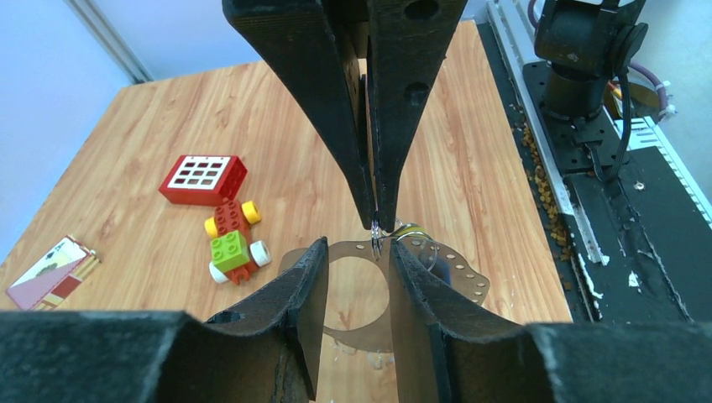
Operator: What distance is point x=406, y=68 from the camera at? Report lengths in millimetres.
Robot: 99
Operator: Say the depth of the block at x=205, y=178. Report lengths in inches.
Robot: 18.4
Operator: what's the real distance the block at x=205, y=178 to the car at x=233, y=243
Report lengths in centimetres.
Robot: 13.6
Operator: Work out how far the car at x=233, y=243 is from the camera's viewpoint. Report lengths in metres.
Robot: 0.379
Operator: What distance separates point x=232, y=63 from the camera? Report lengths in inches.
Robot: 29.9
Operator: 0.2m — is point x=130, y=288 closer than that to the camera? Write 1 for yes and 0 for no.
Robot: 0
